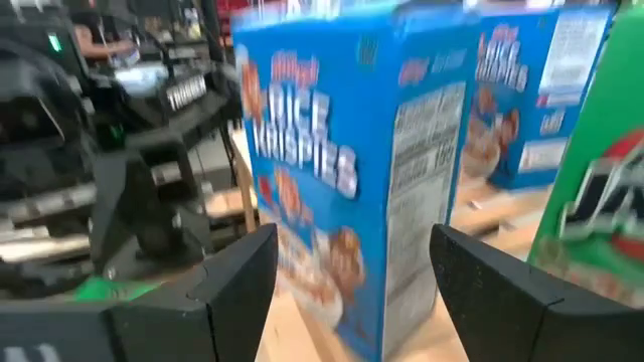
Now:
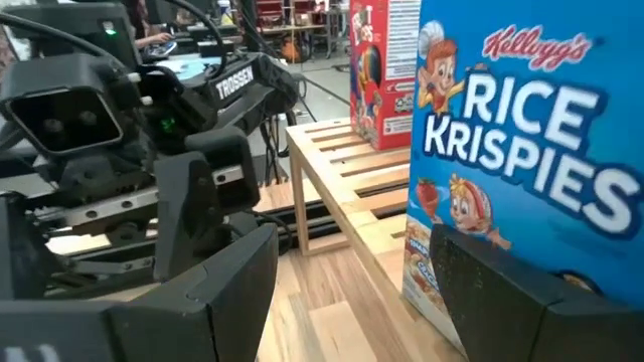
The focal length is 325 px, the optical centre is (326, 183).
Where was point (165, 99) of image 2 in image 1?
[112, 106]
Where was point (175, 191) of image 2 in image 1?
[111, 187]
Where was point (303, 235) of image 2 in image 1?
hidden
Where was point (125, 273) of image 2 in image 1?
[74, 276]
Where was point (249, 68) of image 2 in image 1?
[201, 81]
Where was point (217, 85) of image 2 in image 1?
[168, 96]
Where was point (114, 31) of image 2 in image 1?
[58, 45]
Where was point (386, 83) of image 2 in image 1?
hidden
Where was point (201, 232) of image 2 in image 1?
[140, 225]
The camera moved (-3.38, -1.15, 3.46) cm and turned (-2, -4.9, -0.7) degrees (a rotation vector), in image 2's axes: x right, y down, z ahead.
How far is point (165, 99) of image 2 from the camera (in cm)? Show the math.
Same point in image 1: (112, 106)
Lens distortion: small
Corrected for the turn = (112, 106) rotated by (2, 4.9, 0.7) degrees = (149, 96)
Shift in x = 149 − 165 = -16 px
Pixels from centre = 149 − 326 = -177 px
Depth = (focal length × move right − pixels from centre × move ahead) / shift = (325 × (-3.38) − (-177) × 3.46) / (-16) = (-1098.5 − (-612.42)) / (-16) = -486.08 / (-16) = 30.4 cm
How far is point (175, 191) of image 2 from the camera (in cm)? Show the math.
Same point in image 1: (111, 187)
Lens distortion: small
Corrected for the turn = (111, 187) rotated by (2, 4.9, 0.7) degrees = (149, 173)
Shift in x = 149 − 175 = -26 px
Pixels from centre = 149 − 326 = -177 px
Depth = (focal length × move right − pixels from centre × move ahead) / shift = (325 × (-3.38) − (-177) × 3.46) / (-26) = (-1098.5 − (-612.42)) / (-26) = -486.08 / (-26) = 18.7 cm
